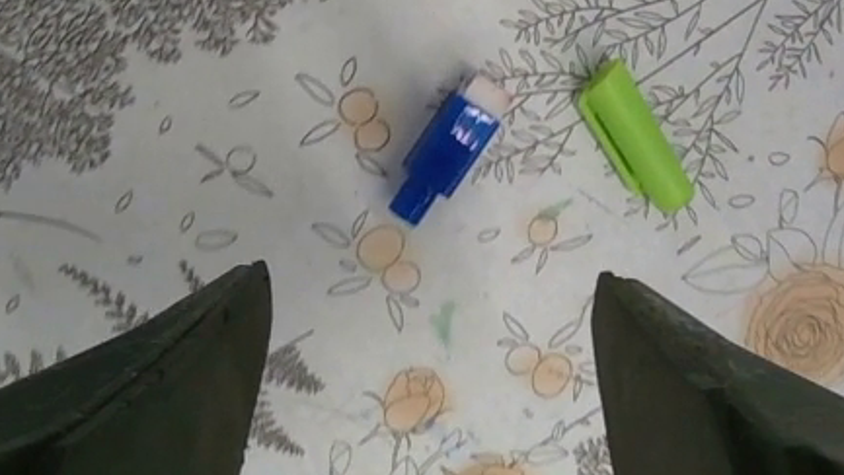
Operator: Say how far the tool tip is from the lime green pen cap at column 624, row 125. [centimeters]
Robot: 8.6 cm
Operator: What lateral offset separates the blue cap at column 464, row 125 from the gripper's fingertips in centimeters?
Robot: right 0.9 cm
Operator: The blue cap at column 464, row 125 — depth in centimeters?
Robot: 20.2 cm
